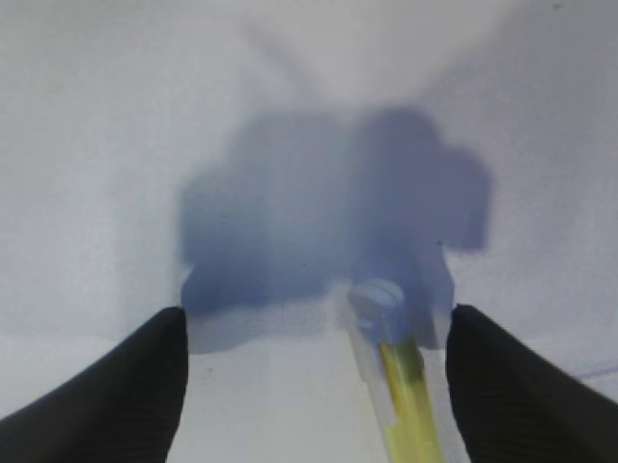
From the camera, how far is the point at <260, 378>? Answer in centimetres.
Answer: 13.0 cm.
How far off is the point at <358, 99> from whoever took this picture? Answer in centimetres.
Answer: 10.9 cm.
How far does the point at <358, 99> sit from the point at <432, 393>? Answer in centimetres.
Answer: 8.2 cm.
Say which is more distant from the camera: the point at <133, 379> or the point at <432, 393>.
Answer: The point at <432, 393>.
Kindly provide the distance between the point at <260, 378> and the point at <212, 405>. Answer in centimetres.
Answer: 1.6 cm.
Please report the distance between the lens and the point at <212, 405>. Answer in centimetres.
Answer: 13.2 cm.
